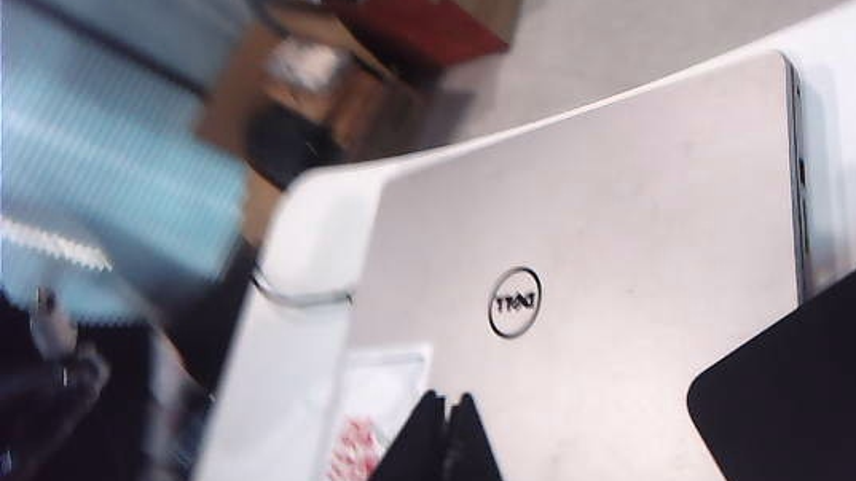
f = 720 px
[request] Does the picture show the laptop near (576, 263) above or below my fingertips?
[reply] above
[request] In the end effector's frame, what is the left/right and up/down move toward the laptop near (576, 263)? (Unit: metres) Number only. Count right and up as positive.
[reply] (+0.034, -0.175)
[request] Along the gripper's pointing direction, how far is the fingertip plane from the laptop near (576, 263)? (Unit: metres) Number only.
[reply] 0.233
